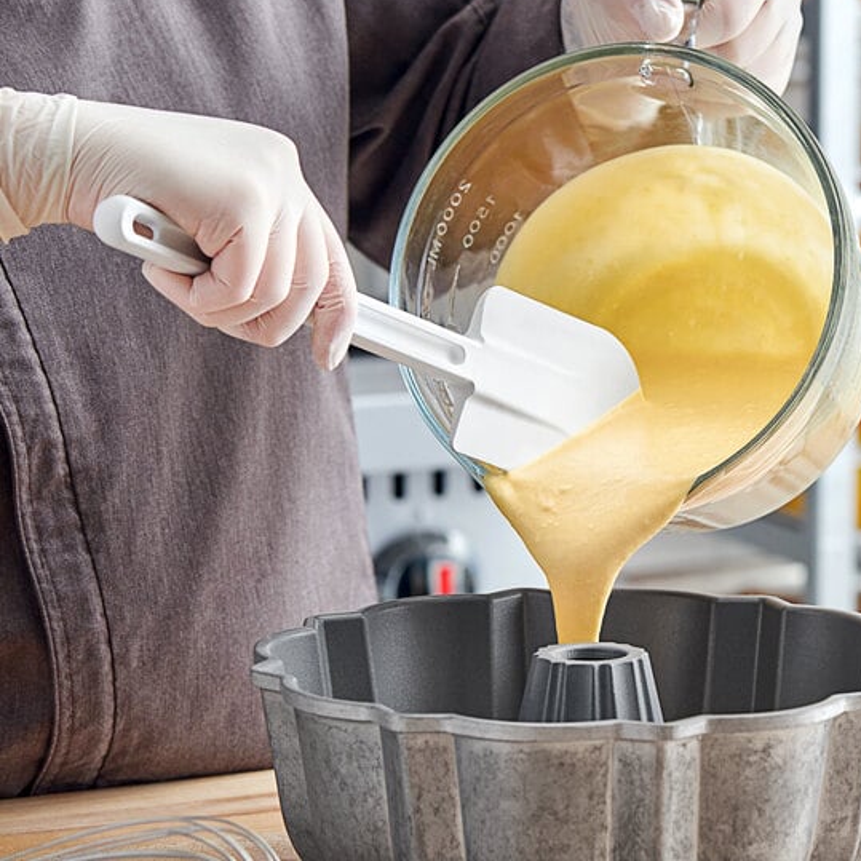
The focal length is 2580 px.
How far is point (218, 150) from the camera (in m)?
1.00
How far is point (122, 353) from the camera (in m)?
1.20
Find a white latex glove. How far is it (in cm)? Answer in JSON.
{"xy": [655, 7], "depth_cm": 114.3}
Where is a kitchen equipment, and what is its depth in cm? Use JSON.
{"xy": [598, 781], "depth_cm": 88.0}
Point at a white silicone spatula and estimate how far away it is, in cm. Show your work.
Location: (491, 363)
Opposite edges: (93, 219), (611, 406)
Size in the image = √((611 − 93)² + (406 − 219)²) = 551 px
Real size ≈ 22.1 cm
Distance from the camera = focal length × real size / size in the image = 2580 × 22.1 / 551 = 103.5 cm
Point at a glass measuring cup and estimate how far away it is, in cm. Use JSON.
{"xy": [606, 130], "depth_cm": 110.1}
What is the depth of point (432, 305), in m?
1.11
